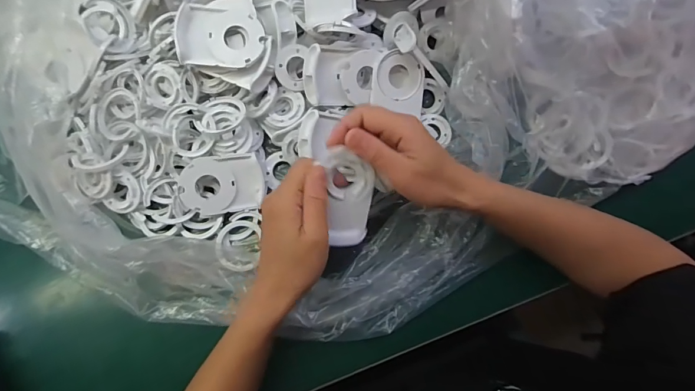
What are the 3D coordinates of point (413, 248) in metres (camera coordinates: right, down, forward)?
(0.068, 0.055, 0.383)

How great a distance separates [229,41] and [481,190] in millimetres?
276

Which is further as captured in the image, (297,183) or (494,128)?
(494,128)

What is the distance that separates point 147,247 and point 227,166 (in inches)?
4.13

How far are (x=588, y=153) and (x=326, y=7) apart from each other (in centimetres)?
30.5

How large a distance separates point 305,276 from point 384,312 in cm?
11.4

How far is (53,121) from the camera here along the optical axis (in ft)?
1.136

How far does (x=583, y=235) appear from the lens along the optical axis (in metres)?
0.318

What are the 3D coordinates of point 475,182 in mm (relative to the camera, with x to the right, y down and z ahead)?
(108, -11, 312)

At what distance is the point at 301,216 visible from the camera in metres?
0.294

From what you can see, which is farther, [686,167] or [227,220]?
[686,167]

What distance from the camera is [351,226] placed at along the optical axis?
0.327m

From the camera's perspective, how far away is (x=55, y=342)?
36.3cm

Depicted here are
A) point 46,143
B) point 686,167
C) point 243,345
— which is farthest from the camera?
point 686,167

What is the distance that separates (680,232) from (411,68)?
0.497 metres

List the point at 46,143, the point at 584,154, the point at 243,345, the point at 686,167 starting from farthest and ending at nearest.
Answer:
1. the point at 686,167
2. the point at 584,154
3. the point at 46,143
4. the point at 243,345

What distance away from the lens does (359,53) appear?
381 mm

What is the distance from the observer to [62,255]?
35.6 centimetres

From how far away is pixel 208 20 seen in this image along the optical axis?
13.95 inches

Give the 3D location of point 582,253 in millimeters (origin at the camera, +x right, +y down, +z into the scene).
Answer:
(207, 51, 327)

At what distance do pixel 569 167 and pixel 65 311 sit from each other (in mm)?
534

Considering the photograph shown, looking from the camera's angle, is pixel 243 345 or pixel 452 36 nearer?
pixel 243 345

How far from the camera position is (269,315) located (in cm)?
29.2
